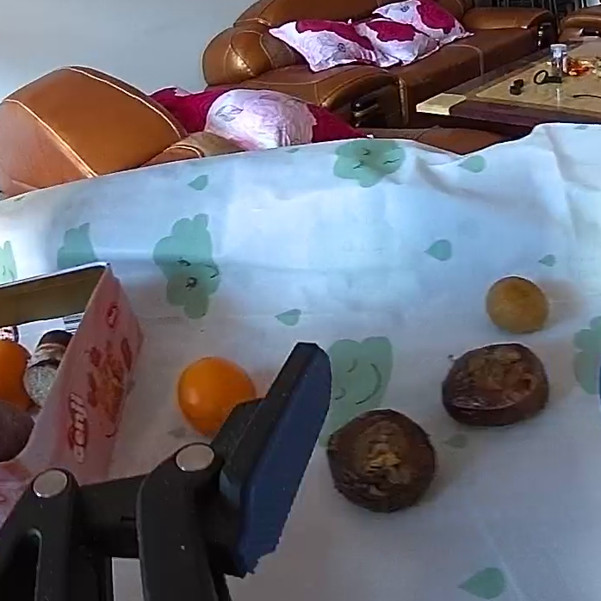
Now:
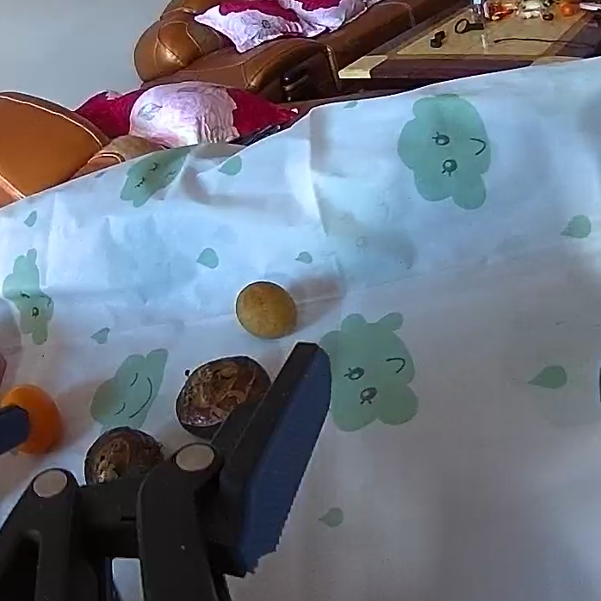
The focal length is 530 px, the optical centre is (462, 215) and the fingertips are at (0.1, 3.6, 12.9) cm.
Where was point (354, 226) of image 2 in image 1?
[599, 236]
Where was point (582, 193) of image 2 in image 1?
out of view
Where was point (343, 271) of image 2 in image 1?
[584, 277]
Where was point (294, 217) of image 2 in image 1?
[543, 221]
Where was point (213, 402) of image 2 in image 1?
[505, 384]
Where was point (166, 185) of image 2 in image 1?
[394, 171]
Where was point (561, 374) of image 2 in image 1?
out of view
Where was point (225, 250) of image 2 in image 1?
[463, 243]
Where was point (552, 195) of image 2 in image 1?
out of view
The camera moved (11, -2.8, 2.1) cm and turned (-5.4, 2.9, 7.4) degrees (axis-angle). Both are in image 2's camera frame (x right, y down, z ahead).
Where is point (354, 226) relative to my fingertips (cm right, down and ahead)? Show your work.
Match in image 1: (599, 236)
Lens distortion: small
Corrected for the turn = (599, 236) rotated by (5.4, -2.9, -7.4) degrees = (569, 170)
Parallax in x = 569 − 354 = 215 px
Pixels from centre = 569 − 462 = 107 px
Depth = (focal length × move right − pixels from centre × move ahead) ÷ parallax = (530 × 11 − 107 × 2.1) ÷ 215 = (5830 − 224.7) ÷ 215 = 5605.3 ÷ 215 = 26.1 cm
Right of the camera = (x − centre x) × depth ÷ focal length = (354 − 462) × 26.1 ÷ 530 = -5.3 cm
Down from the camera = (y − centre y) × depth ÷ focal length = (226 − 215) × 26.1 ÷ 530 = 0.5 cm
Offset = (right, down, depth) − fingertips = (-5.3, 0.5, 26.1) − (0.1, 3.6, 12.9) = (-5.4, -3.1, 13.2) cm
Between the fingers? no
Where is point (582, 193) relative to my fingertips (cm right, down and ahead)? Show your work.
Match in image 1: out of view, so can't triangulate
Depth ≈ 24.9 cm
Right of the camera ≈ 5.8 cm
Down from the camera ≈ -1.1 cm
Offset = (right, down, depth) − fingertips = (5.8, -1.1, 24.9) − (0.1, 3.6, 12.9) = (5.7, -4.7, 12.0) cm
Between the fingers? no
